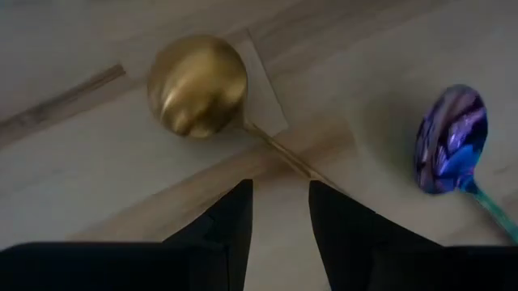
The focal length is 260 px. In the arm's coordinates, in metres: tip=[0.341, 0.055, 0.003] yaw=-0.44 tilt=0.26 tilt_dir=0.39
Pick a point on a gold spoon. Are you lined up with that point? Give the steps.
Gold spoon: pixel (198, 87)
Where the gripper would land: (277, 183)
Offset right in the image ≈ -0.033 m
Offset up in the image ≈ 0.043 m
Image right, in the arm's axes = (cos(yaw), sin(yaw)) = (cos(-0.44), sin(-0.44)) = (0.905, -0.426)
Image up, in the arm's axes = (-sin(yaw), cos(yaw)) = (0.426, 0.905)
Move = offset right × image right + offset up × image up = -0.033 × (0.905, -0.426) + 0.043 × (0.426, 0.905) = (-0.012, 0.053) m
New position = tip + move = (0.341, 0.055) + (-0.012, 0.053) = (0.329, 0.108) m
Distance to move = √((-0.012)² + 0.053²) = 0.054 m
Lined up (within 0.02 m)? 0.054 ≥ 0.02, so no
